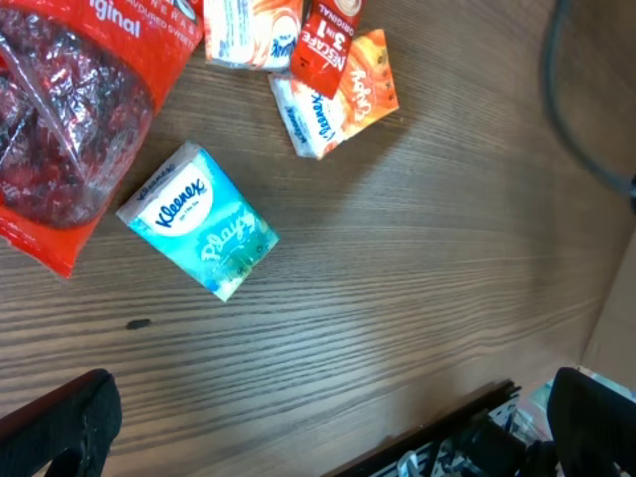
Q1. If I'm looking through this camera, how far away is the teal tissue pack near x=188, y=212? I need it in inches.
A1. Somewhere near 8.2 inches.

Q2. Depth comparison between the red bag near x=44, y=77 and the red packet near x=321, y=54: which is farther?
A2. The red packet is the more distant one.

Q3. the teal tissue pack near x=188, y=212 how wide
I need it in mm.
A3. About 48 millimeters, judging by the image.

